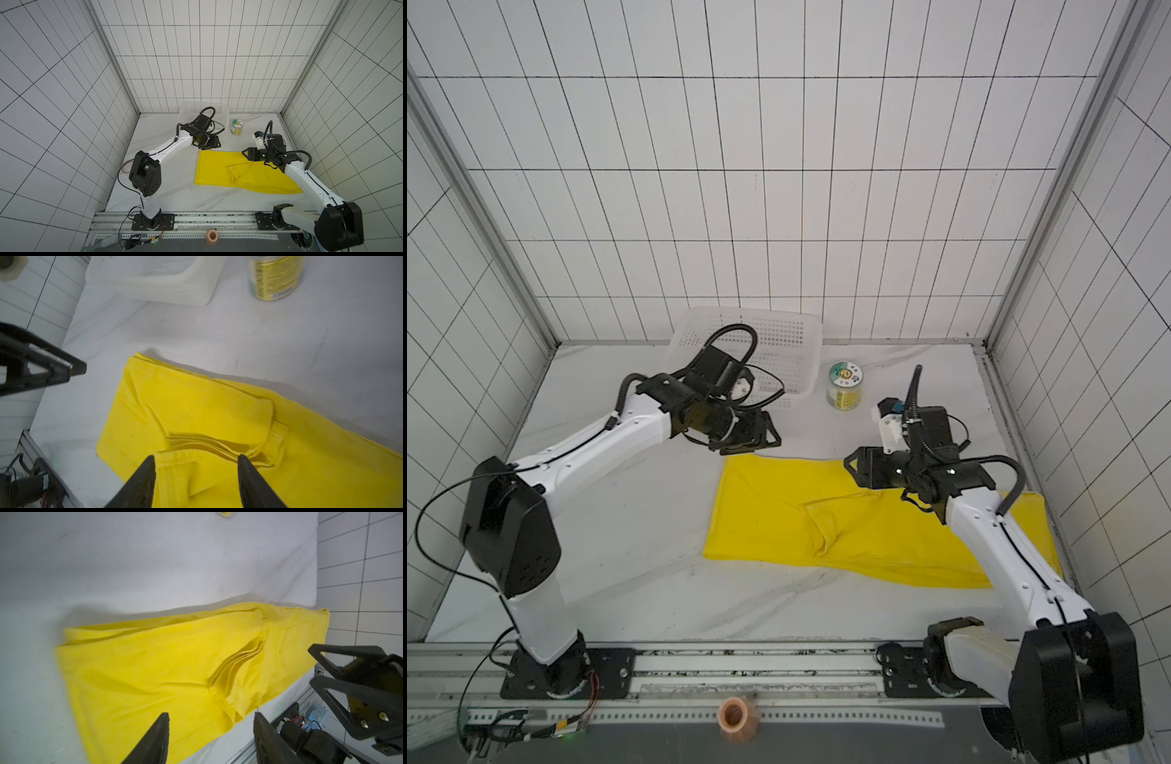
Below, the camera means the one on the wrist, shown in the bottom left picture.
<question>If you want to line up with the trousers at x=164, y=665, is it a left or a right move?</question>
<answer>Left</answer>
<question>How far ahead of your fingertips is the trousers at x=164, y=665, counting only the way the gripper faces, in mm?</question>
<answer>116 mm</answer>
